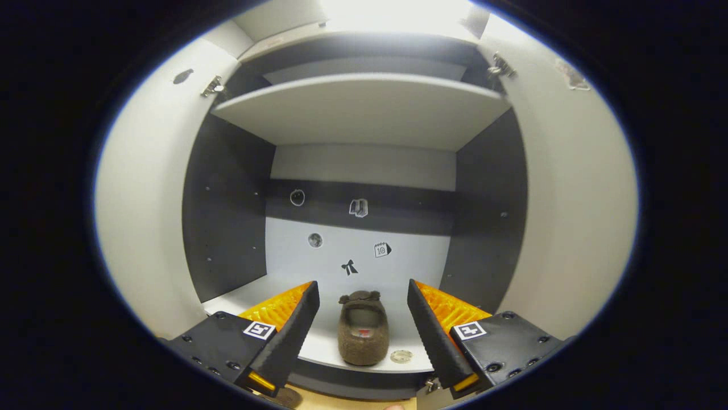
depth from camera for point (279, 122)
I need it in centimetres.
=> 30.4 centimetres
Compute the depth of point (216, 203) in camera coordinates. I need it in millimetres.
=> 274 millimetres
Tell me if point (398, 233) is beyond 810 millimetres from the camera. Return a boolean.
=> false
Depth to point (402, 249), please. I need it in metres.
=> 0.416 metres
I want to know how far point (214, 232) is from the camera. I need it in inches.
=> 10.7 inches
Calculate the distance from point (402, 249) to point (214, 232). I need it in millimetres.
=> 421 millimetres
